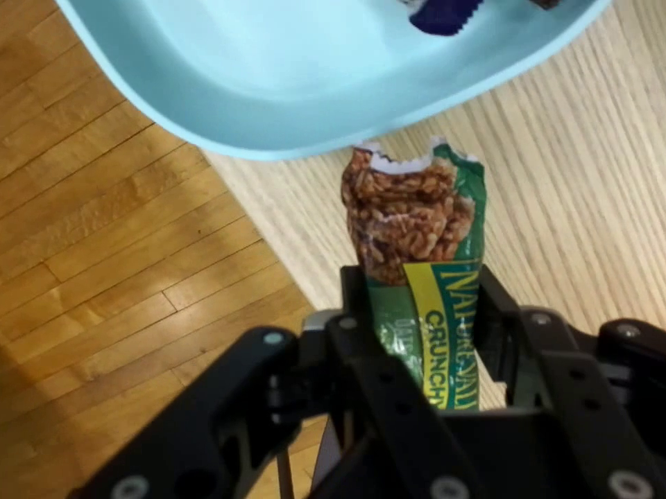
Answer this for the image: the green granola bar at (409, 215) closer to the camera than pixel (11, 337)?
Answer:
Yes.
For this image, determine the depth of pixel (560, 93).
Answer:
Around 0.199 meters.
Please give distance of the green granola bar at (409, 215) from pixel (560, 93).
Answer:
That's roughly 0.101 meters.
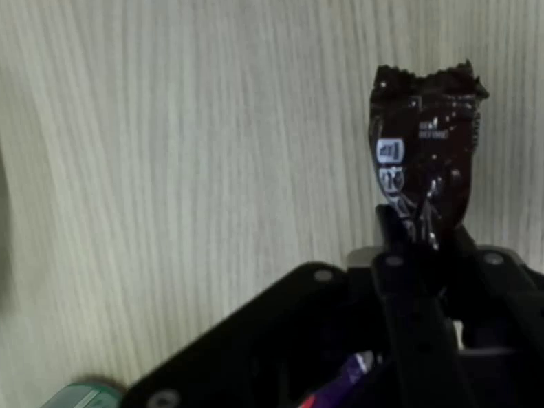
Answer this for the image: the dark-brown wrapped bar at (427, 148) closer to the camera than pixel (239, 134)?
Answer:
Yes.
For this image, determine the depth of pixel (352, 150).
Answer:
Around 0.213 meters.
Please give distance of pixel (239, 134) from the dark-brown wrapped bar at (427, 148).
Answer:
That's roughly 0.112 meters.
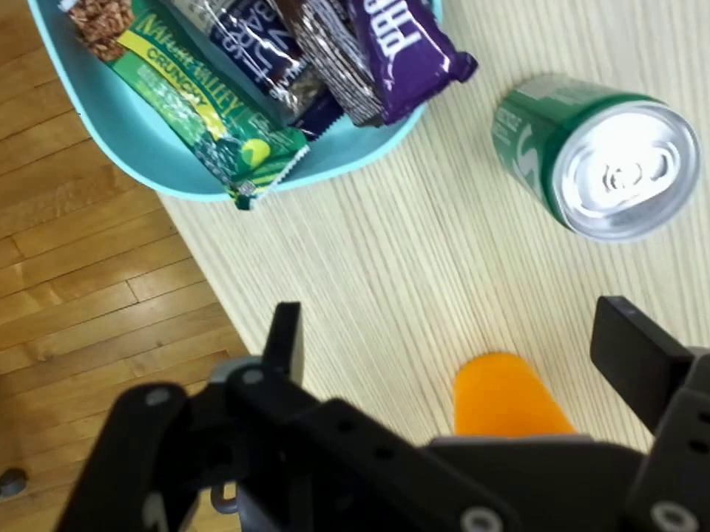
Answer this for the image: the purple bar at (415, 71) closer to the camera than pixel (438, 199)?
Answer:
Yes.
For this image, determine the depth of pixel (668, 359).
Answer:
Around 0.126 meters.
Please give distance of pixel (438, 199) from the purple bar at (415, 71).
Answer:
That's roughly 0.095 meters.
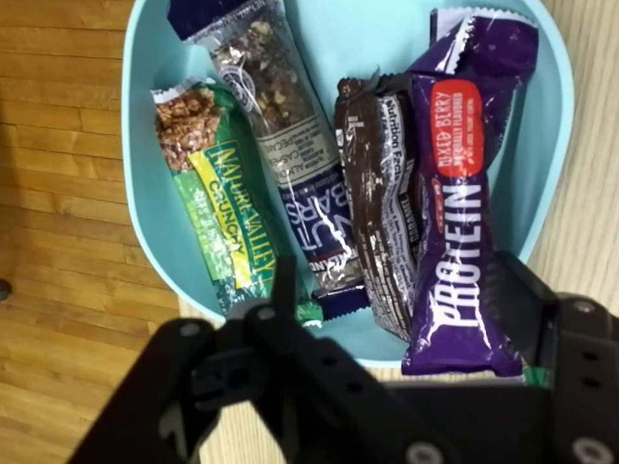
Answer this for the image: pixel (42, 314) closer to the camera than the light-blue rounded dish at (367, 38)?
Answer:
No.
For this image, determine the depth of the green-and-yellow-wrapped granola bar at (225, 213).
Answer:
Around 0.211 meters.
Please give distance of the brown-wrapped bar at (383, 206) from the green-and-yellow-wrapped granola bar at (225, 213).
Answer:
That's roughly 0.070 meters.
